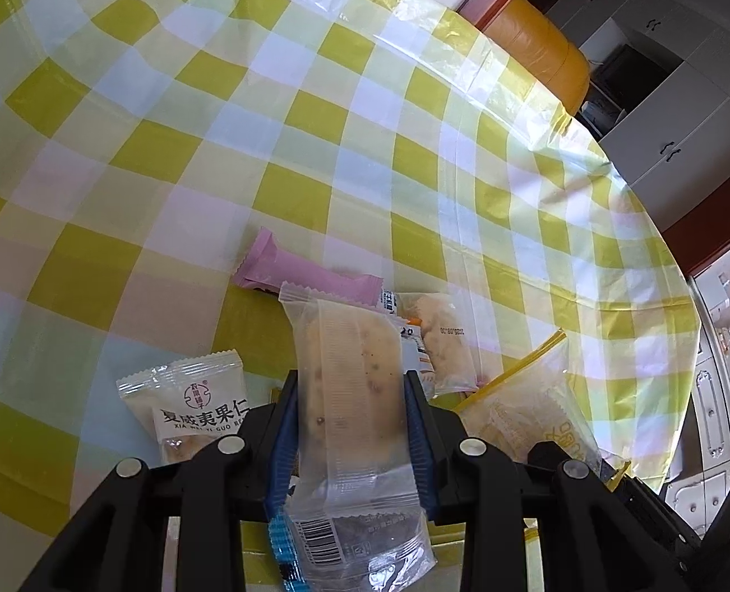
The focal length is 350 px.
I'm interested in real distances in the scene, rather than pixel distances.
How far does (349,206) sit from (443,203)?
12.2cm

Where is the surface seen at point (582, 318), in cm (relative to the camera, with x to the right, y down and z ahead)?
(28.6, 2.9, 39.0)

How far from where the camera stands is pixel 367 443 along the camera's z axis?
0.334 feet

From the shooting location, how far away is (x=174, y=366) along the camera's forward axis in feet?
0.475

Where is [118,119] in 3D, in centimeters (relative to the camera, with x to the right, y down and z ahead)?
(-18.7, -13.7, 18.9)

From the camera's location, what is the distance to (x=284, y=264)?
0.194 meters

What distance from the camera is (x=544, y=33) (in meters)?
0.891

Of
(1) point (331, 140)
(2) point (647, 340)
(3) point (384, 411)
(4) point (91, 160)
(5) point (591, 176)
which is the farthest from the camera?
(5) point (591, 176)

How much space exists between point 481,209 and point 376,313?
0.299m

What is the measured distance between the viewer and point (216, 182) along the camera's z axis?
219mm

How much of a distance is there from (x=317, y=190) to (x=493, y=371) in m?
0.207

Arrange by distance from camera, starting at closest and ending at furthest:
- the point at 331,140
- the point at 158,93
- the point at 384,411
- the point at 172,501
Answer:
the point at 172,501 < the point at 384,411 < the point at 158,93 < the point at 331,140

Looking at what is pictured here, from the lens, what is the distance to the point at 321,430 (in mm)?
100

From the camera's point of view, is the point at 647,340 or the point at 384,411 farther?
the point at 647,340

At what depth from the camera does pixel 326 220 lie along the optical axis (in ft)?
0.838

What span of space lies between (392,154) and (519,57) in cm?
112.6

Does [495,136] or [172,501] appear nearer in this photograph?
[172,501]

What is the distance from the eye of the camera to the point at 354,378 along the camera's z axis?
0.357 feet

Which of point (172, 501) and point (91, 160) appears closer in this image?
point (172, 501)

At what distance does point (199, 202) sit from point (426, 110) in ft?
0.967

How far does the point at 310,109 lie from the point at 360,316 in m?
0.261

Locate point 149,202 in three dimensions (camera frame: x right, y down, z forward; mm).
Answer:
(-137, -60, 185)

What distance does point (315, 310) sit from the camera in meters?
0.122
